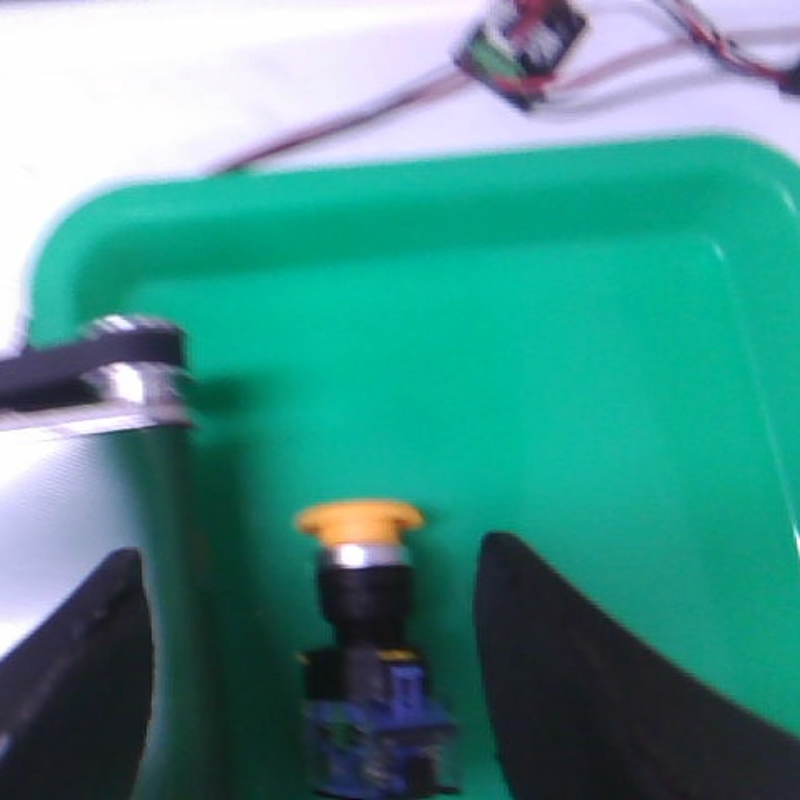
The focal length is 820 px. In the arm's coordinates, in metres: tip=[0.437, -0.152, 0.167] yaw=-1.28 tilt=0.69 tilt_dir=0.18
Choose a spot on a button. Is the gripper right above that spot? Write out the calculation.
Button: at (362, 642)
Where the gripper would land: (282, 634)
Error right in the picture ≈ 0.021 m
Error up in the picture ≈ -0.003 m
Picture right, in the arm's axes = (cos(yaw), sin(yaw)) = (cos(-1.28), sin(-1.28)) = (0.287, -0.958)
Picture up, in the arm's axes = (-sin(yaw), cos(yaw)) = (0.958, 0.287)
Move = error right × picture right + error up × picture up = 0.021 × (0.287, -0.958) + (-0.003) × (0.958, 0.287) = (0.003, -0.021) m
Target = tip + move = (0.437, -0.152) + (0.003, -0.021) = (0.440, -0.173) m
Distance to move = √(0.003² + (-0.021)²) = 0.021 m
Lined up (within 0.02 m)? 0.021 ≥ 0.02, so no
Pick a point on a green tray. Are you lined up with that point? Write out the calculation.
Green tray: at (612, 384)
Where the gripper would land: (282, 634)
Error right in the picture ≈ 0.116 m
Error up in the picture ≈ 0.082 m
Picture right, in the arm's axes = (cos(yaw), sin(yaw)) = (cos(-1.28), sin(-1.28)) = (0.287, -0.958)
Picture up, in the arm's axes = (-sin(yaw), cos(yaw)) = (0.958, 0.287)
Move = error right × picture right + error up × picture up = 0.116 × (0.287, -0.958) + 0.082 × (0.958, 0.287) = (0.112, -0.088) m
Target = tip + move = (0.437, -0.152) + (0.112, -0.088) = (0.549, -0.240) m
Distance to move = √(0.112² + (-0.088)²) = 0.142 m
Lined up (within 0.02 m)? 0.142 ≥ 0.02, so no
